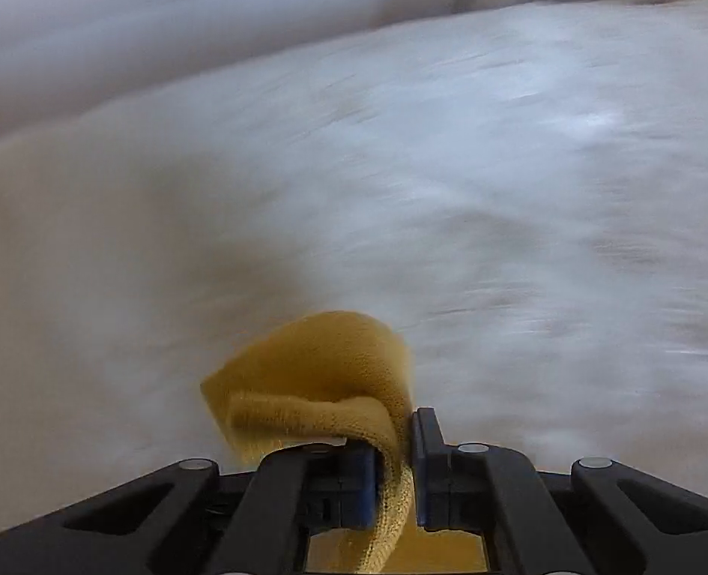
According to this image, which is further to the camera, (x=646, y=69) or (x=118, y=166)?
(x=646, y=69)

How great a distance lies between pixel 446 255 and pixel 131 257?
17.0 centimetres

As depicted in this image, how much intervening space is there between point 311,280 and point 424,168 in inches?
4.98

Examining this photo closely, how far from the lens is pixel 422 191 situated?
1.107 feet

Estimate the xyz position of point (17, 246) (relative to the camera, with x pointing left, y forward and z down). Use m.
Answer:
(0.165, 0.236, -0.020)

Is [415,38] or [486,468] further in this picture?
[415,38]

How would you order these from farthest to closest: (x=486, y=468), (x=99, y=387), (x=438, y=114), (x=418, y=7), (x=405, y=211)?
(x=418, y=7)
(x=438, y=114)
(x=405, y=211)
(x=99, y=387)
(x=486, y=468)

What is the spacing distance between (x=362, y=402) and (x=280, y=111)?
258 millimetres

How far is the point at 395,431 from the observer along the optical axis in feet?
0.400

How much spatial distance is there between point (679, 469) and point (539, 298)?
0.422 ft

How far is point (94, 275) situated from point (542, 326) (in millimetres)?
237

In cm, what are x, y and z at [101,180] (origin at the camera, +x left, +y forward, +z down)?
(13.7, 27.6, -5.8)

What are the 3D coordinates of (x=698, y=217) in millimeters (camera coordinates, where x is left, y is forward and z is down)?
(-292, 407, -62)

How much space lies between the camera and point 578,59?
521 mm

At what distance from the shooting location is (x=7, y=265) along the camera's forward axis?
22.9cm

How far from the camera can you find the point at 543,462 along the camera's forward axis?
0.240 metres

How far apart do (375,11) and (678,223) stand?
1.155 meters

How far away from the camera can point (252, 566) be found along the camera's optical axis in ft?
0.214

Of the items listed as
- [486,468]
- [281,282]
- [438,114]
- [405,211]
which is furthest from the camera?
[438,114]

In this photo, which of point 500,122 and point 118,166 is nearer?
point 118,166

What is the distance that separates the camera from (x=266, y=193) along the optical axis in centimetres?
29.7

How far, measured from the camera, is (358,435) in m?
0.117

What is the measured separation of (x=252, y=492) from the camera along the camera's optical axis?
0.280 feet
